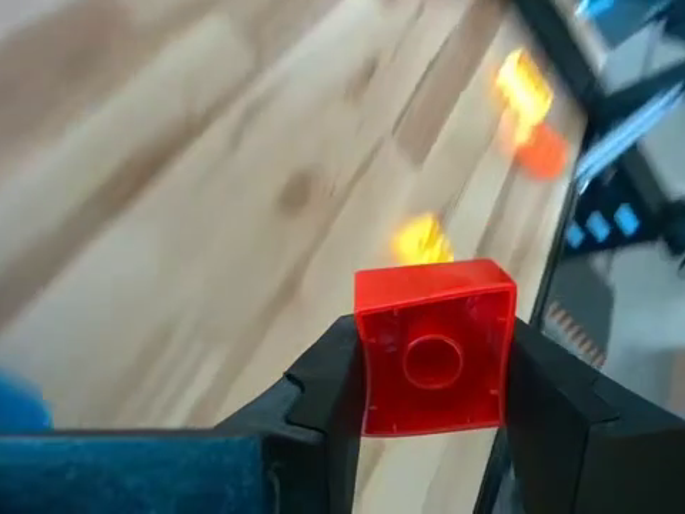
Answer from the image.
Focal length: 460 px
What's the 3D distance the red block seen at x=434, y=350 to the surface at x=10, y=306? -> 7.7 inches
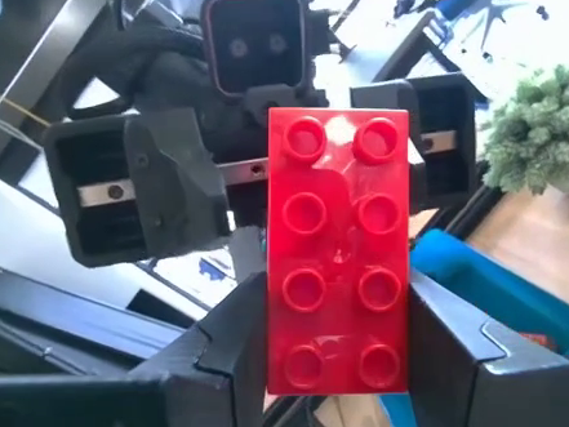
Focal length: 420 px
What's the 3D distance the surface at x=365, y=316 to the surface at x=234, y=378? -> 1.5 inches
